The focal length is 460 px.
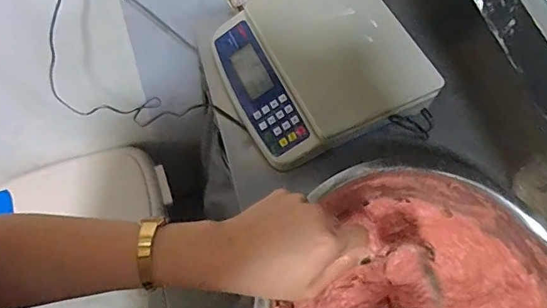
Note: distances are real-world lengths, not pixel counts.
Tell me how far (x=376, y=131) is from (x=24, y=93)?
568 mm

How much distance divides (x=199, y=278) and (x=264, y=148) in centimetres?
25.1

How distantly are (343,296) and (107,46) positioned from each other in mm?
479

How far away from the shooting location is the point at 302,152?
0.546 metres

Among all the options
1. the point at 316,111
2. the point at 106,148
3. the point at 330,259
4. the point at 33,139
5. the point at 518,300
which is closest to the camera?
the point at 330,259

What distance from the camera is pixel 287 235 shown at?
0.332 m

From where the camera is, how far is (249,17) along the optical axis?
1.893 feet

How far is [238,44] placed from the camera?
0.593 meters

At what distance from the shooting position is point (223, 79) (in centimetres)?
60.2

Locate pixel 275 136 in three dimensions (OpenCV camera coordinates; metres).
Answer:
(0.001, -0.022, 0.560)

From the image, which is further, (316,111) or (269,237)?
(316,111)

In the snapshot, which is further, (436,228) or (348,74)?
(348,74)

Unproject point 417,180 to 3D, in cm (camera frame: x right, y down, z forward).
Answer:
(14.1, 2.5, 47.1)

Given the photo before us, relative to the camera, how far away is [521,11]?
0.321m

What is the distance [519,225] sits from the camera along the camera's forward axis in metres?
0.458

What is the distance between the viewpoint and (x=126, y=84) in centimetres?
74.8

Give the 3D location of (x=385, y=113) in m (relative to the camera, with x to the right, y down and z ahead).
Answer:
(0.133, -0.049, 0.560)

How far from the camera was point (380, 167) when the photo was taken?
1.510ft

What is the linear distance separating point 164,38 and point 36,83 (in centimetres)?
24.1

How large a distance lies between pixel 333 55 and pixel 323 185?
199 mm

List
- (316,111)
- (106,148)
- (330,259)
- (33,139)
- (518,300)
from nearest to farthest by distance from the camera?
(330,259), (518,300), (316,111), (33,139), (106,148)

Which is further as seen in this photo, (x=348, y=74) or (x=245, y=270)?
(x=348, y=74)

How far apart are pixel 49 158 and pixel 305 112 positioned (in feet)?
1.987
